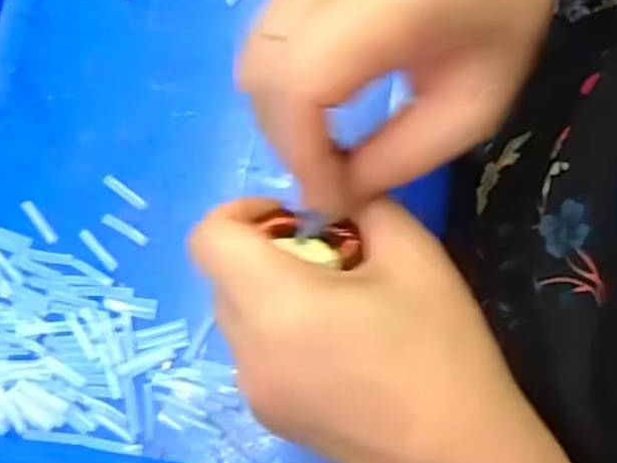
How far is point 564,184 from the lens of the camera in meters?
0.291

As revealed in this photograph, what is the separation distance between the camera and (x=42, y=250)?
1.081 feet

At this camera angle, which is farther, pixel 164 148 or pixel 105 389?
pixel 164 148

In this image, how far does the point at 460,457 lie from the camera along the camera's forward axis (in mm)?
205

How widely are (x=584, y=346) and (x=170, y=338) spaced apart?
17.7 centimetres

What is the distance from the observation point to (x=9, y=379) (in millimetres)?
310

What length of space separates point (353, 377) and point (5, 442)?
174 millimetres

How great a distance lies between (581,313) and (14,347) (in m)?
0.243

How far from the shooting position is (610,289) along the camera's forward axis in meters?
0.254

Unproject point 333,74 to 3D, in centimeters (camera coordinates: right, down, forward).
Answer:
(0.7, -4.2, 18.9)

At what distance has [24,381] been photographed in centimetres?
31.0

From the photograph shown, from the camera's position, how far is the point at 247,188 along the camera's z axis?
332 millimetres

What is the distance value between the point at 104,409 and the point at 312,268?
0.139 meters

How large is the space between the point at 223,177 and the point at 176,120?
38mm

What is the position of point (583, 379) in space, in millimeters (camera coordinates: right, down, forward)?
(108, 59, 264)

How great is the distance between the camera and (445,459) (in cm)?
20.6

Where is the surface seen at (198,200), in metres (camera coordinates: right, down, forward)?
(-0.050, -0.014, 0.333)

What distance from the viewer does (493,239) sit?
0.374 meters

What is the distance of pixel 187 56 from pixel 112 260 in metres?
0.108
